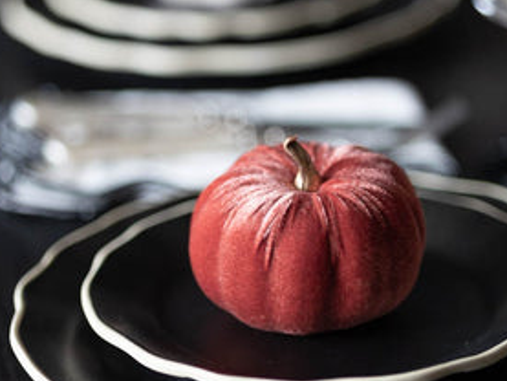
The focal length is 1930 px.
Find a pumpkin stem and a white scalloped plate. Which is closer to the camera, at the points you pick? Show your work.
Pumpkin stem: at (304, 165), depth ≈ 85.4 cm
White scalloped plate: at (253, 54), depth ≈ 113.1 cm
Comparison: 85.4 < 113.1
Closer to the camera: pumpkin stem
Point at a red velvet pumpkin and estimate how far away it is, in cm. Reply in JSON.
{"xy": [308, 237], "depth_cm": 84.1}
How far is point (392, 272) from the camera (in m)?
0.855
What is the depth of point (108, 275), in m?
0.890
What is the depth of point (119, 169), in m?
1.049
